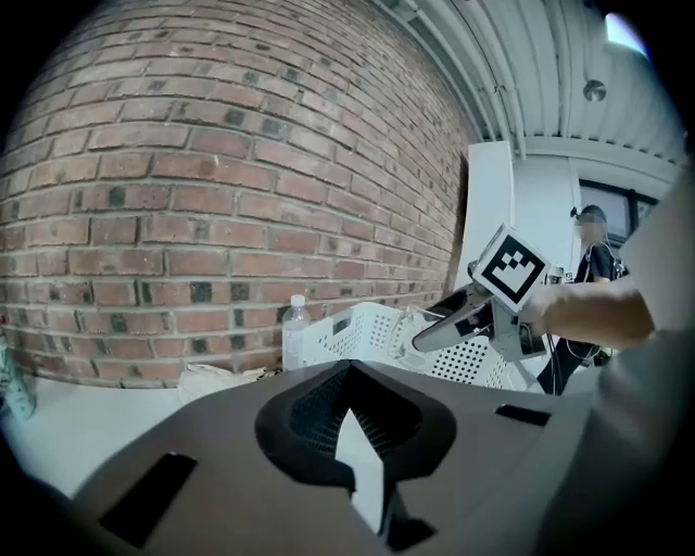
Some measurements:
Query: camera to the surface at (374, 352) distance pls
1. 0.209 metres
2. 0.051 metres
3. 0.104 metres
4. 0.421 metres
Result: 4. 0.421 metres
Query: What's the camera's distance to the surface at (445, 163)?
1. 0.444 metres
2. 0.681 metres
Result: 2. 0.681 metres
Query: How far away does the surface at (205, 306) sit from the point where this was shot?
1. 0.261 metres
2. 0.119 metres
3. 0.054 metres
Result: 1. 0.261 metres
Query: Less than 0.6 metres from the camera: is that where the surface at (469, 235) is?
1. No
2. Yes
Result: 1. No
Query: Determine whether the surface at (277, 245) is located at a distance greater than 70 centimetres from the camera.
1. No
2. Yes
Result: 1. No
